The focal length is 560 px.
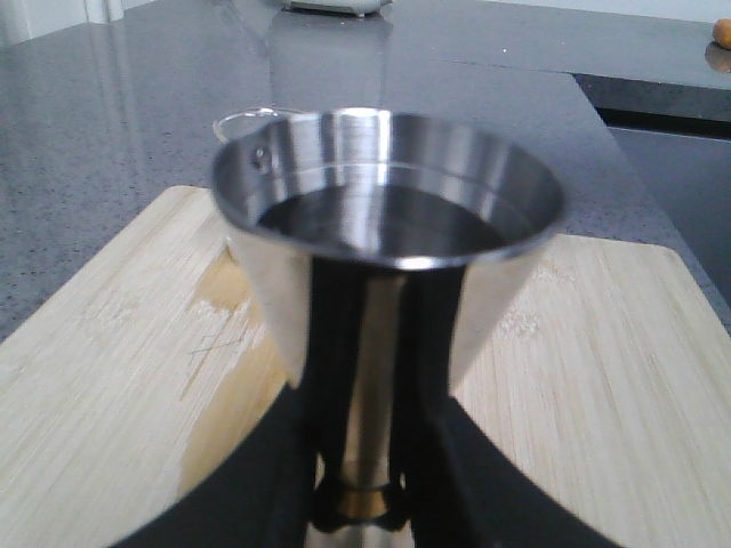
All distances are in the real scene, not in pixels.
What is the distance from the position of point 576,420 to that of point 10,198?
12.30 inches

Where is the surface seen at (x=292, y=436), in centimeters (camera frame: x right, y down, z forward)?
(-1.2, 3.0, 9.0)

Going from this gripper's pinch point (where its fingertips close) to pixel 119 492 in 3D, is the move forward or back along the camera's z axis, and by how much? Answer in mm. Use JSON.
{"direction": "forward", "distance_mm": 39}

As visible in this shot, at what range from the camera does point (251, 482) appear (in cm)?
7.5

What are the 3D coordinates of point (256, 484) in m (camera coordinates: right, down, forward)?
(-0.015, 0.031, 0.075)

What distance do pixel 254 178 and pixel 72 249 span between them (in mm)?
235

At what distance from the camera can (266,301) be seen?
7.0cm

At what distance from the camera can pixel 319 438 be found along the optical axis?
0.287 feet

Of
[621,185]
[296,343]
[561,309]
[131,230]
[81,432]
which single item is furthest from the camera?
[621,185]

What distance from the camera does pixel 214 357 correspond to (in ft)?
0.661

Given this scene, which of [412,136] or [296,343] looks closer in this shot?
[296,343]

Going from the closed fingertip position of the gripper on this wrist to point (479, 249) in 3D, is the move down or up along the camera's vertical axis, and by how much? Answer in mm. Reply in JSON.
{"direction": "up", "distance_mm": 33}

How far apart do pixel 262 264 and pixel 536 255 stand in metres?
0.032

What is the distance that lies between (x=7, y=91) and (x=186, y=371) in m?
0.399

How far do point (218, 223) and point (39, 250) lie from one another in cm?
8.8

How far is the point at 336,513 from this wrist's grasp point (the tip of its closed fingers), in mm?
23

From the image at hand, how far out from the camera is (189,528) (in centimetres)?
6.4

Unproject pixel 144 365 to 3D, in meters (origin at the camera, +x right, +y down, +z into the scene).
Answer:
(-0.076, 0.040, 0.195)

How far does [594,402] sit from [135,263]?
0.193m

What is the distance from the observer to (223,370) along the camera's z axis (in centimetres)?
19.7

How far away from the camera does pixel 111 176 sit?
35.5 centimetres

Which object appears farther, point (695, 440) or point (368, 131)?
point (695, 440)

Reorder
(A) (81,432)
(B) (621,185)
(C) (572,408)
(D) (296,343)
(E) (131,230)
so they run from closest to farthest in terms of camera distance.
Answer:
(D) (296,343) < (A) (81,432) < (C) (572,408) < (E) (131,230) < (B) (621,185)

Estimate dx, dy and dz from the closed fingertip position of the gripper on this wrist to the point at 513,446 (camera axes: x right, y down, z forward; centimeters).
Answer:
(4.7, 2.9, 6.4)

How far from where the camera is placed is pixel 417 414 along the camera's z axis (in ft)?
0.263

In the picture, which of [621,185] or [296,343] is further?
[621,185]

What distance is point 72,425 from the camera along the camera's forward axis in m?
0.172
